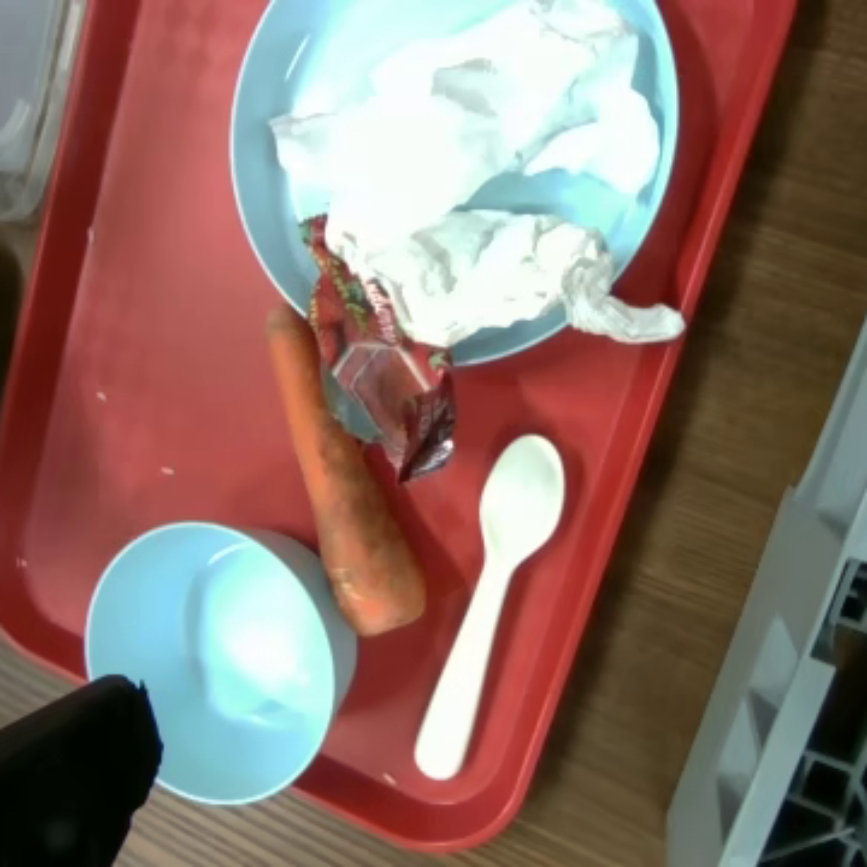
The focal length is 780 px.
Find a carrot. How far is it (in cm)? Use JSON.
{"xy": [364, 550], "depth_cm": 31.1}
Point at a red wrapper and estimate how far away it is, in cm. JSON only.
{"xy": [386, 369], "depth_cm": 30.5}
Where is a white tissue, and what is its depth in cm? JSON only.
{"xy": [492, 266], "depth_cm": 28.5}
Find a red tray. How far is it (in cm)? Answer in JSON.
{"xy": [140, 446], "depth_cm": 37.6}
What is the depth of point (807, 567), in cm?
23.2
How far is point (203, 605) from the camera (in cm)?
36.7
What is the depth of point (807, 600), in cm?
21.9
